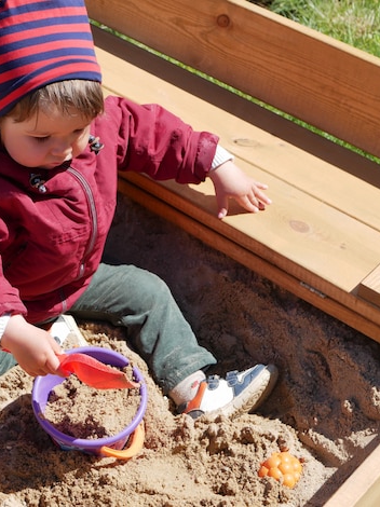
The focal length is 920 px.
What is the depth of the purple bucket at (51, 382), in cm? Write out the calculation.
Opposite edges: (31, 401), (147, 401)
Physical size ≈ 26.0 cm
Size in the image = 147 − 31 = 116 px
Depth = focal length × physical size ÷ size in the image = 920 × 26.0 ÷ 116 = 206.2 cm
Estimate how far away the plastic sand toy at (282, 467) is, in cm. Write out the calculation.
Opposite edges: (261, 463), (300, 478)
Physical size ≈ 9.3 cm
Size in the image = √((300 − 261)² + (478 − 463)²) = 42 px
Depth = focal length × physical size ÷ size in the image = 920 × 9.3 ÷ 42 = 203.7 cm
